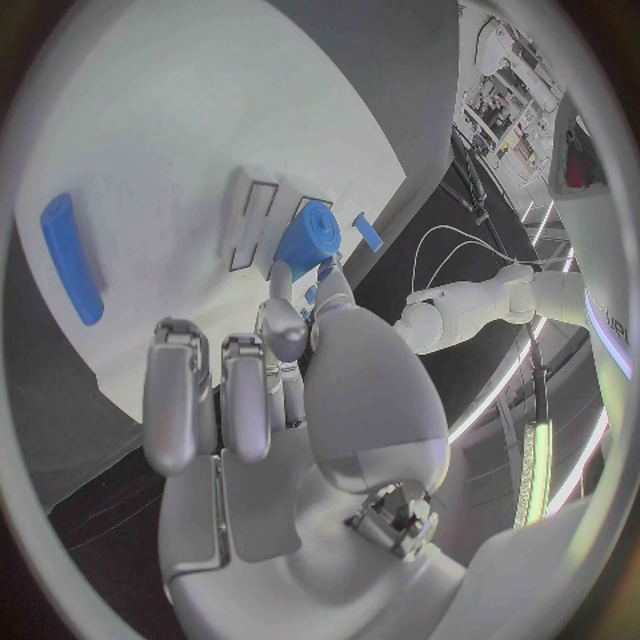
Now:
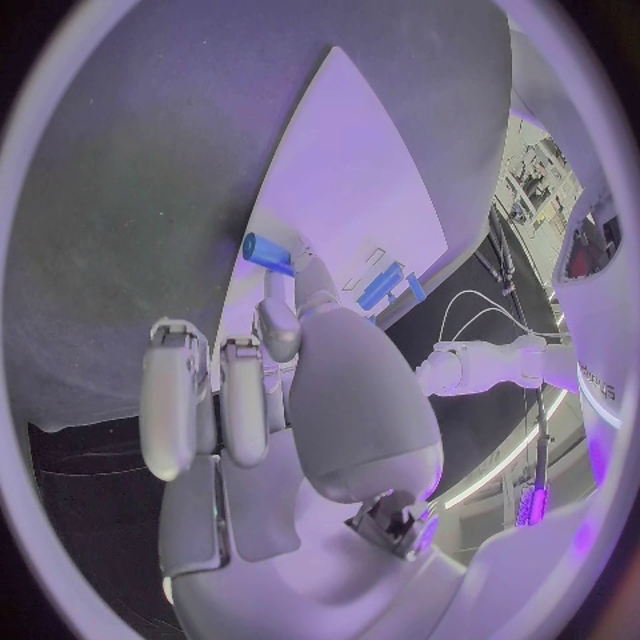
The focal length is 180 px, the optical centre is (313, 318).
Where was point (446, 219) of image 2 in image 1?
[391, 129]
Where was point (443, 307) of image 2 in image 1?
[412, 249]
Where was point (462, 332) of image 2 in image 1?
[436, 275]
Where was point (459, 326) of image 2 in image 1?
[432, 268]
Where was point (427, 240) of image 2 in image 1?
[368, 165]
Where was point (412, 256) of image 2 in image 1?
[350, 192]
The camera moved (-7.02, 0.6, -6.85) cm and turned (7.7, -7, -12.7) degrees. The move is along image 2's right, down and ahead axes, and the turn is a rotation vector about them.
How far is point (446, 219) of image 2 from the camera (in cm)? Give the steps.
Same point in image 1: (391, 129)
Lens distortion: too large to triangulate
Estimated depth ≈ 20.5 cm
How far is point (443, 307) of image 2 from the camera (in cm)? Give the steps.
Same point in image 1: (412, 249)
Lens distortion: too large to triangulate
Estimated depth ≈ 66.6 cm
